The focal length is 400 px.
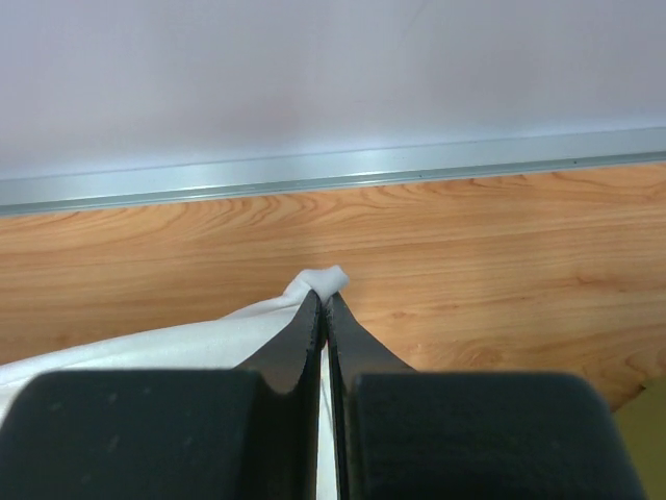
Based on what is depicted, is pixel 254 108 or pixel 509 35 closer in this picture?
pixel 509 35

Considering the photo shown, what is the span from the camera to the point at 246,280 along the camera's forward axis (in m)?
0.303

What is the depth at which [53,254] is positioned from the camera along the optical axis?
1.001ft

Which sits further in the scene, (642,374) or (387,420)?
(642,374)

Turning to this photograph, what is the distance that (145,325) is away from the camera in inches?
11.64

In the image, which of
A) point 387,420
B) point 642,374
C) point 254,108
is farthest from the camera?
point 642,374

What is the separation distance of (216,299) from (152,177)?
0.113m

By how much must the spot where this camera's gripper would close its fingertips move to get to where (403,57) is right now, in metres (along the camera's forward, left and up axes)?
(0.070, -0.042, 0.124)

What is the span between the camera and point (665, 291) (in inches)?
11.93

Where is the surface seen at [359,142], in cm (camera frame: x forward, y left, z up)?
(31.5, -2.4, 8.3)

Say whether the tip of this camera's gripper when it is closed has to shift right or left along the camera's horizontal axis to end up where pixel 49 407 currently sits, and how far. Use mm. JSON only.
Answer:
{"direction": "left", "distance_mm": 21}

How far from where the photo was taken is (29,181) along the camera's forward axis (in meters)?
0.320

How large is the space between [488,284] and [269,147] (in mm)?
197

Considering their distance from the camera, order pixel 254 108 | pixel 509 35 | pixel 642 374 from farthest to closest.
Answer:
pixel 642 374 → pixel 254 108 → pixel 509 35

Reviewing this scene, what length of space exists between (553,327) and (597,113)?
165mm

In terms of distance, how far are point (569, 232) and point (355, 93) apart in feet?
0.659

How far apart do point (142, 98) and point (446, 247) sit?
23.0cm

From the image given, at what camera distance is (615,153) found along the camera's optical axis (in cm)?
33.2

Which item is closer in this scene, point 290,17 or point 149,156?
point 290,17

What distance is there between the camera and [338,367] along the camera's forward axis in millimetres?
79

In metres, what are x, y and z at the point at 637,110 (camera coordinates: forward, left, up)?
(0.304, -0.236, 0.105)

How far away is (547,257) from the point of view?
308mm

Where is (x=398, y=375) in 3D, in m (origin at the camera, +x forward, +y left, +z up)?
(0.034, -0.006, -0.011)

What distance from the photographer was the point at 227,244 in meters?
0.308

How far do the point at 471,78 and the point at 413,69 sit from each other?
0.041 meters

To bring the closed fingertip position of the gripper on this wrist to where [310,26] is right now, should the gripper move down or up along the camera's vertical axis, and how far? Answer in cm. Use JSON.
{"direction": "up", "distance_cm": 12.5}

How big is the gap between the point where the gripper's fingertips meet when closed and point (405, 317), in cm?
16.3
